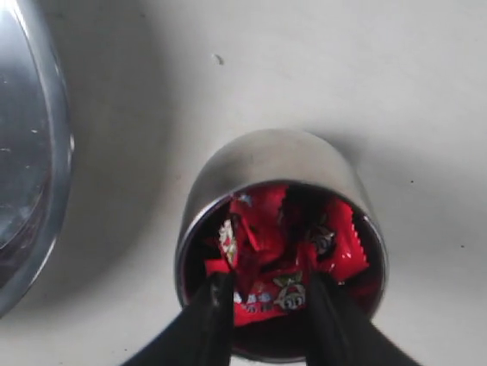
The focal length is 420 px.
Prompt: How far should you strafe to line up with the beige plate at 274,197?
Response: Beige plate not visible.

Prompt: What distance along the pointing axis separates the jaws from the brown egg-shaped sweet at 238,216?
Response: Not in this picture.

